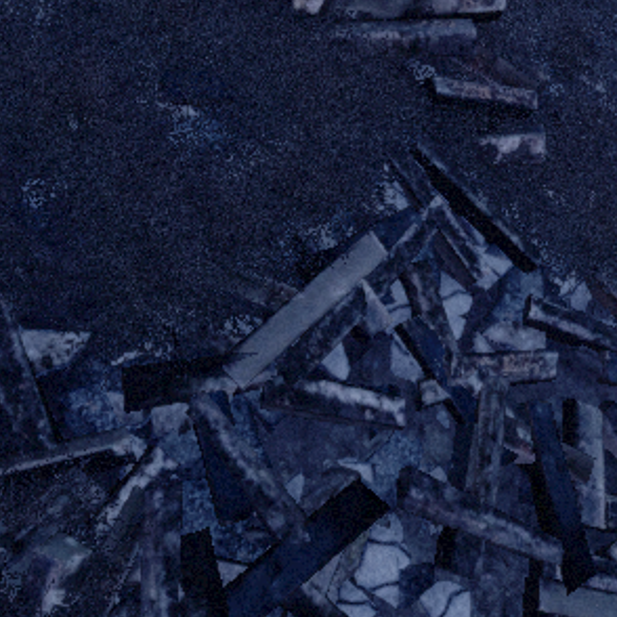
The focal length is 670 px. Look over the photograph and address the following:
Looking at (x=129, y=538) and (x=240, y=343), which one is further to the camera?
(x=240, y=343)

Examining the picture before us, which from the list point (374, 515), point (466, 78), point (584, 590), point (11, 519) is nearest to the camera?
point (11, 519)

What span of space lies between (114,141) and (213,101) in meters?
0.89

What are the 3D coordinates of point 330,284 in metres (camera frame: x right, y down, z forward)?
(0.15, -0.17, 4.36)

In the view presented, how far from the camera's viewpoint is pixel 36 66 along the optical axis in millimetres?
4056

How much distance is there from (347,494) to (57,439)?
164 cm

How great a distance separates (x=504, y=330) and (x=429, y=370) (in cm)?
78

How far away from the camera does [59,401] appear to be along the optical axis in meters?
3.76

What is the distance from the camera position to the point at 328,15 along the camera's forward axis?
4808 mm

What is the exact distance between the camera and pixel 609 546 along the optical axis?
4633 millimetres

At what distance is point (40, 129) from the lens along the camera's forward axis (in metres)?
3.94

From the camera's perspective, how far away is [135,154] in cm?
403

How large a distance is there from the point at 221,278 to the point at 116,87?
1.32 m

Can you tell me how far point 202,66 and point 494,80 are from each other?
2387 millimetres

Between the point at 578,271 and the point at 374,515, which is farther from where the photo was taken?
the point at 578,271

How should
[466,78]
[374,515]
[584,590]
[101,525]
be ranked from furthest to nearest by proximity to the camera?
[466,78], [584,590], [374,515], [101,525]

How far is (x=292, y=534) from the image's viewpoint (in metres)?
3.83

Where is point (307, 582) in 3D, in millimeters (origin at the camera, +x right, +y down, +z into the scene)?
(-1, 1484, 3839)

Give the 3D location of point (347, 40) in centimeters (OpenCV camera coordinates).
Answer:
(29, -196, 474)

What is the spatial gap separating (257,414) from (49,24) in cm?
292

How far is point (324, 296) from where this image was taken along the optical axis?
4321 millimetres

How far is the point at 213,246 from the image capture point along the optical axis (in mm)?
4074

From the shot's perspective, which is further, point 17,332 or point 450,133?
point 450,133
